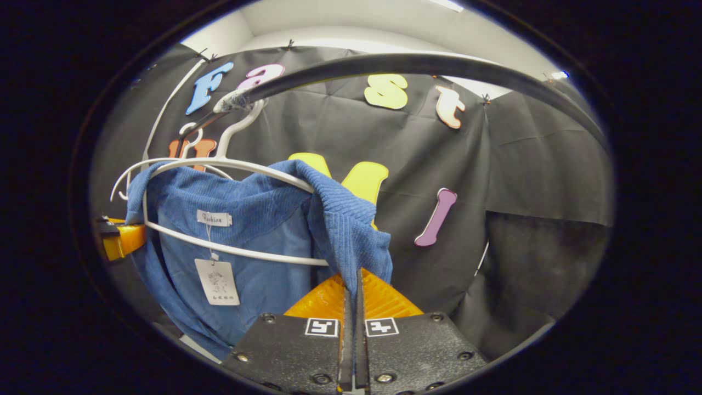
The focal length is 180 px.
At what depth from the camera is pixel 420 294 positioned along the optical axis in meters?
0.672

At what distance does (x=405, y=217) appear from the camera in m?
0.630

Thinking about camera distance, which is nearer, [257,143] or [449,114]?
[257,143]

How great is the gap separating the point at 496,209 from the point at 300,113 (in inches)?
39.04

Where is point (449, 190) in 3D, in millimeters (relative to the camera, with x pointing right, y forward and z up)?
(417, 674, 53)

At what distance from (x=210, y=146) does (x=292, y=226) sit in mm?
557

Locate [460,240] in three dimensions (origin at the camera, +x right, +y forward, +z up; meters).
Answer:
(0.510, 0.701, -0.208)

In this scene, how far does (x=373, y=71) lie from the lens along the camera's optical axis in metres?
0.070

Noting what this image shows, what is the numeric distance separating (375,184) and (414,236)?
0.279 m

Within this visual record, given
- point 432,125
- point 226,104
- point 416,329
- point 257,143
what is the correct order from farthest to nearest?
point 432,125
point 257,143
point 226,104
point 416,329

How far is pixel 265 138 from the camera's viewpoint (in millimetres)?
511

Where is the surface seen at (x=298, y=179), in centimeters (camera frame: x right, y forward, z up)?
(-4.3, 13.3, 1.9)

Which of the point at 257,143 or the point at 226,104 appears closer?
the point at 226,104

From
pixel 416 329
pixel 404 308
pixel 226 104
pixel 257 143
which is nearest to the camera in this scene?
pixel 416 329

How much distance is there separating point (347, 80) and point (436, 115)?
42.4cm

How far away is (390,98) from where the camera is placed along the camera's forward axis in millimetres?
598

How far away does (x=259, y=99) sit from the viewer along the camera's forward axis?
10.8 cm

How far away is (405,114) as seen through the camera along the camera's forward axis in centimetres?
61.5

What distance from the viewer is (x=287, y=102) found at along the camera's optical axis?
516mm

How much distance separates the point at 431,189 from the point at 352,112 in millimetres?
451

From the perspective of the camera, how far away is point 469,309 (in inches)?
25.68

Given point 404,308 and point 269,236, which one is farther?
point 269,236

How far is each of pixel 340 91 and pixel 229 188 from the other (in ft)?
2.045
